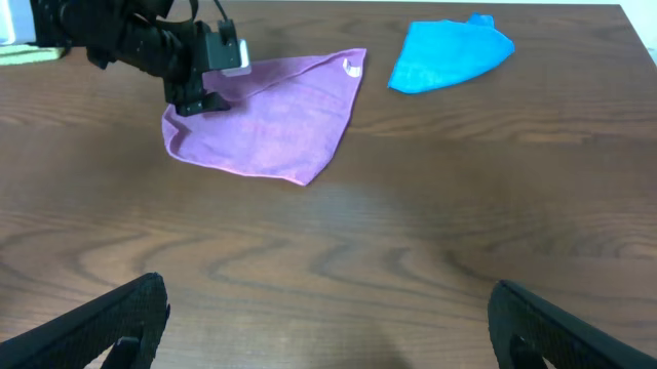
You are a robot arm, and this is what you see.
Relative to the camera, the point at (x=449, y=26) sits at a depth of 0.604 metres.
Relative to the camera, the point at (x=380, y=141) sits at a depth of 0.517 metres.
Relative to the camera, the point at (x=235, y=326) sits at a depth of 0.396 metres.
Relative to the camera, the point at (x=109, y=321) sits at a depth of 0.071 metres.
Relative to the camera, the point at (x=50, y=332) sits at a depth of 0.063 metres.
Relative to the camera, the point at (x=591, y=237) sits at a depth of 0.432 metres.
